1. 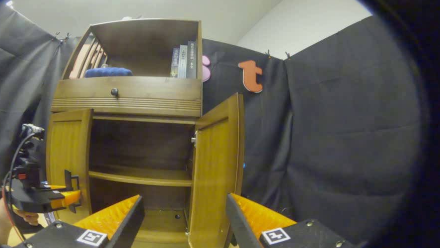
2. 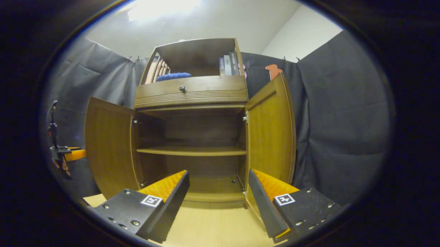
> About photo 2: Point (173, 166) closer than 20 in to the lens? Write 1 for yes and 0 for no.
0
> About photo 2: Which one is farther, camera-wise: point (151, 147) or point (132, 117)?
Point (151, 147)
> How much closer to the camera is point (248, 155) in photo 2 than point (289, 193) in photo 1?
19.2 in
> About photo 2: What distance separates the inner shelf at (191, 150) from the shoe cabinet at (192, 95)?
11.4 in
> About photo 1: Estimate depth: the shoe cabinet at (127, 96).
17.0 in
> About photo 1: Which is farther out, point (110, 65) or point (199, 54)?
Point (110, 65)
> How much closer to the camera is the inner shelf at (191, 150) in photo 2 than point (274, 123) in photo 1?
20.9 in
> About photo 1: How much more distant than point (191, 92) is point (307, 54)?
19.3 in
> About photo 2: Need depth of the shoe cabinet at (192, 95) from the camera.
18.4 in
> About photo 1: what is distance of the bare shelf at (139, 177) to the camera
18.3 in
